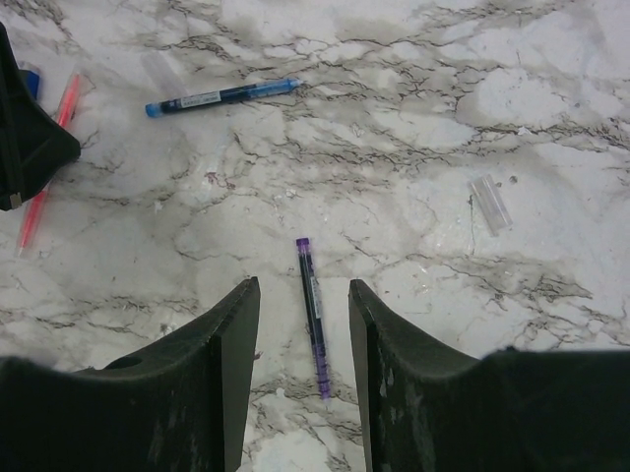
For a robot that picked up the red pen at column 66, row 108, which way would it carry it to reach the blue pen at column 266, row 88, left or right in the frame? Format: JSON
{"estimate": "right"}
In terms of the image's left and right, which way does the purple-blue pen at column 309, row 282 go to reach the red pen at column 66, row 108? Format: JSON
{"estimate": "left"}
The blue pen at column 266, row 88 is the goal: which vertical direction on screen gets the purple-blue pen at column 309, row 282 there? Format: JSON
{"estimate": "up"}
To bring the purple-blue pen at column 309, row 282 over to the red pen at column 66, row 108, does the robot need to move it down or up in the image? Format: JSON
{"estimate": "up"}
